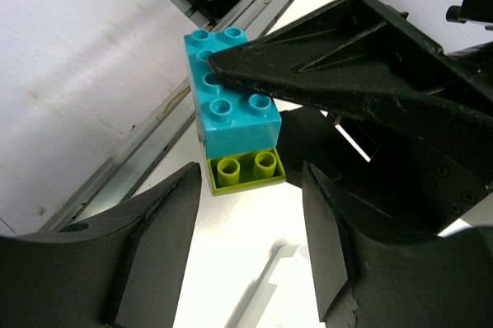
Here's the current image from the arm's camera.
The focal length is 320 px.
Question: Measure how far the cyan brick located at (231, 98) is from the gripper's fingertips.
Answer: Distance is 3.6 cm.

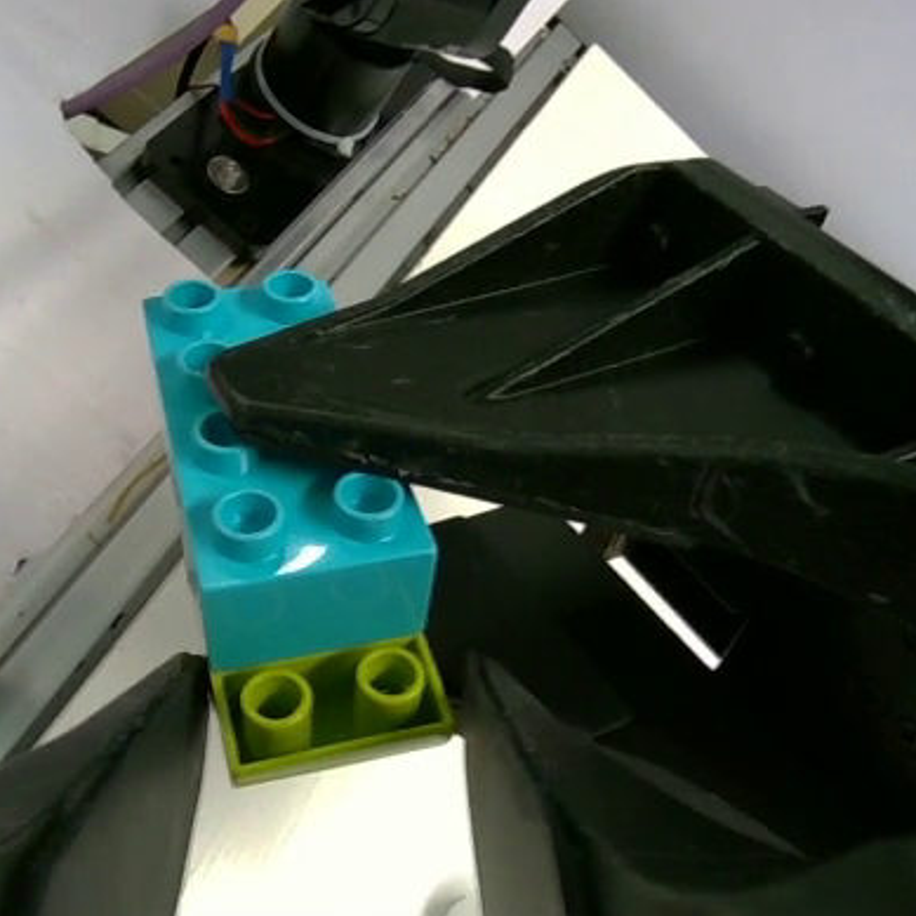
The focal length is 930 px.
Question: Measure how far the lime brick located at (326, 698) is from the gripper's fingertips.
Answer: Distance is 1.6 cm.

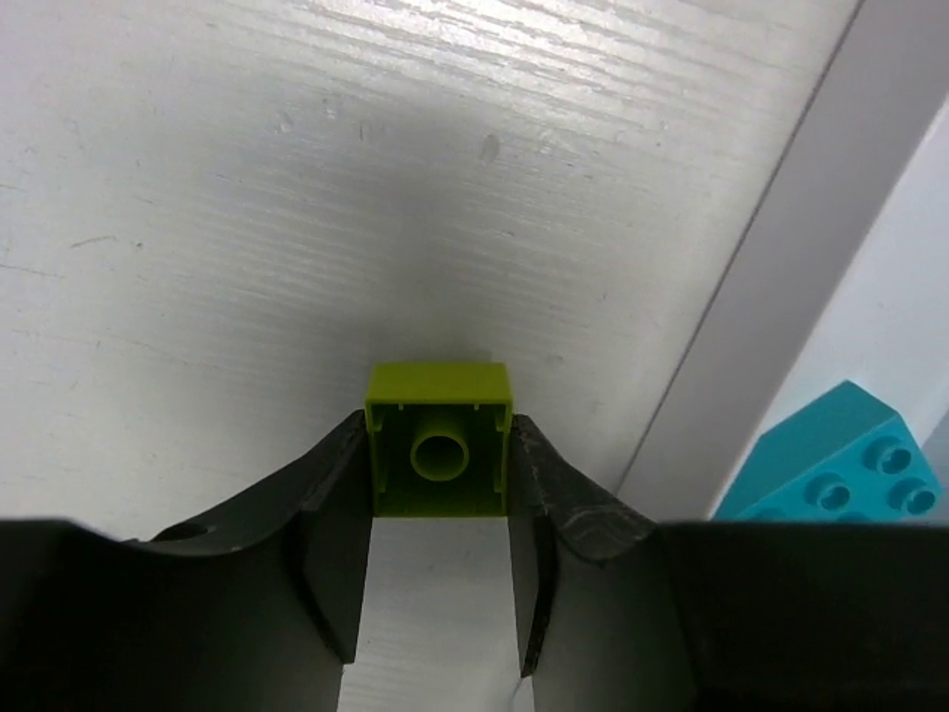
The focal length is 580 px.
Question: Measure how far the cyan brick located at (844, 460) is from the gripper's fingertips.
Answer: Distance is 10.0 cm.

